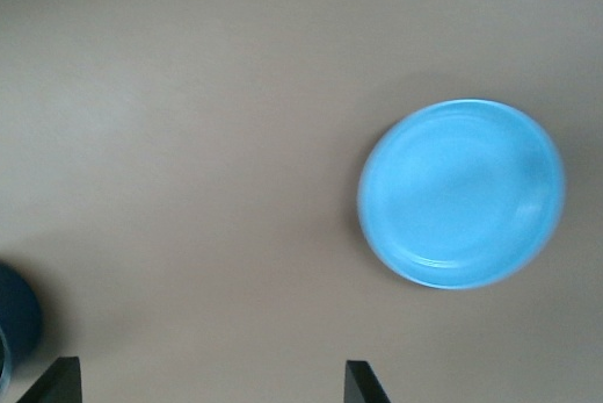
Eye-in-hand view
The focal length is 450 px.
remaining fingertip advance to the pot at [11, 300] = 13.4 inches
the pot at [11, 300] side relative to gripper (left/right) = left
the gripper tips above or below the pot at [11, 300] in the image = below
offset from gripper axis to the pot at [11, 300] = left by 10.1 inches; down by 3.5 inches
